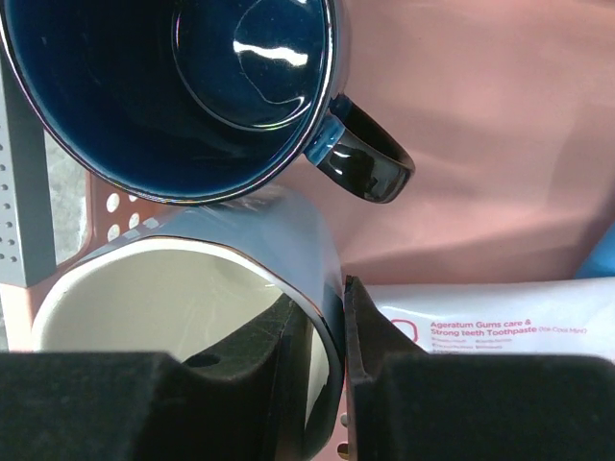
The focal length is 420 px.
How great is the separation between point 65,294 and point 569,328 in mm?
183

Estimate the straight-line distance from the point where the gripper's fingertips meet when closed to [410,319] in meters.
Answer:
0.062

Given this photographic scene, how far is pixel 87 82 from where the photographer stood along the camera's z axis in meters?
0.137

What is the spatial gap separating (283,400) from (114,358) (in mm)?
49

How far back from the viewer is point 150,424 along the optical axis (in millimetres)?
34

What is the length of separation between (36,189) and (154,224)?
0.186ft

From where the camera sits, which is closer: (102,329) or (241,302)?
(102,329)

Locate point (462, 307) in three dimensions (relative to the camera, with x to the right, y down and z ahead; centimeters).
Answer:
(7.0, 3.5, 18.1)

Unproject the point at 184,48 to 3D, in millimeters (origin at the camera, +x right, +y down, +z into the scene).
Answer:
(-52, -78, 182)

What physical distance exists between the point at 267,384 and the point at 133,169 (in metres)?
0.093

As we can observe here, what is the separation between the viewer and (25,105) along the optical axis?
132 millimetres

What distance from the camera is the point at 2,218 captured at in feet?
0.468

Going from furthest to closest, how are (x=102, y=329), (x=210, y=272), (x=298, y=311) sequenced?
(x=210, y=272) → (x=102, y=329) → (x=298, y=311)

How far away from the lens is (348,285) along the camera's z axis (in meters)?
0.127

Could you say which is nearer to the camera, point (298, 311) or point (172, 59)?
point (298, 311)

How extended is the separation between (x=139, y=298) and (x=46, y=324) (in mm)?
31

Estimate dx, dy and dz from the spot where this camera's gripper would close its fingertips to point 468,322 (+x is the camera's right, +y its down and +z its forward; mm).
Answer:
(64, 23, 31)

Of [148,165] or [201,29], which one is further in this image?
[201,29]

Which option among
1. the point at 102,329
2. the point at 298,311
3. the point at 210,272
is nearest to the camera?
the point at 298,311

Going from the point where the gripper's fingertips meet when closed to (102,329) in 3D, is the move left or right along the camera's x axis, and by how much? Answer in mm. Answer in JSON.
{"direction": "left", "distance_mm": 68}

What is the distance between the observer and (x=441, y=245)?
20.7 cm

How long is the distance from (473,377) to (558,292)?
6.61 inches

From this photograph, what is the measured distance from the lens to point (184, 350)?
0.162m

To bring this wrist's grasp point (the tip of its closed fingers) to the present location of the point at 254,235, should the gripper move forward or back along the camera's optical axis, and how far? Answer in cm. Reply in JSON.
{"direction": "back", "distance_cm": 3.4}

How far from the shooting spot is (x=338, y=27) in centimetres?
10.2

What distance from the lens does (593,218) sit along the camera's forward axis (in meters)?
0.189

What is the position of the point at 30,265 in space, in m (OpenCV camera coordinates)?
(-0.094, 0.012, 0.151)
